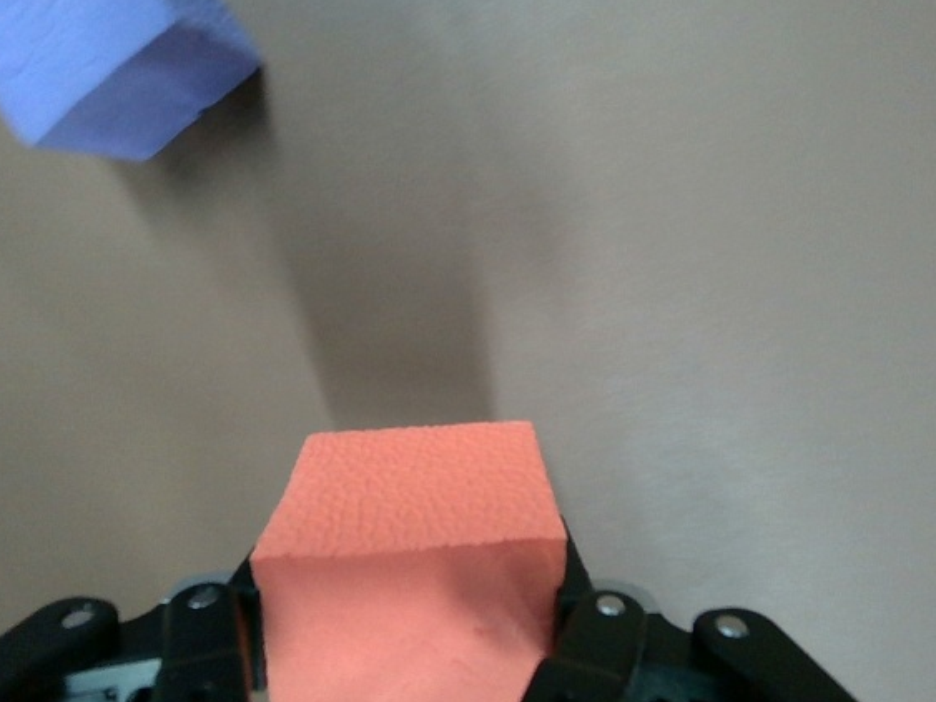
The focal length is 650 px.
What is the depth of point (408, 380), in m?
0.24
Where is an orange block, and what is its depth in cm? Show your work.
Location: (408, 561)
Endpoints: (253, 567), (562, 567)
Span in pixels = 562 - 253 = 309 px
True span ≈ 5.7 cm
Distance = focal length * true span / span in pixels = 650 * 5.7 / 309 = 12.0 cm
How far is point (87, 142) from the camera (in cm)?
20.2
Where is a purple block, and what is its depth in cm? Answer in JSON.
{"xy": [88, 25], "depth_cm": 17.6}
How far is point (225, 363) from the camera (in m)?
0.25
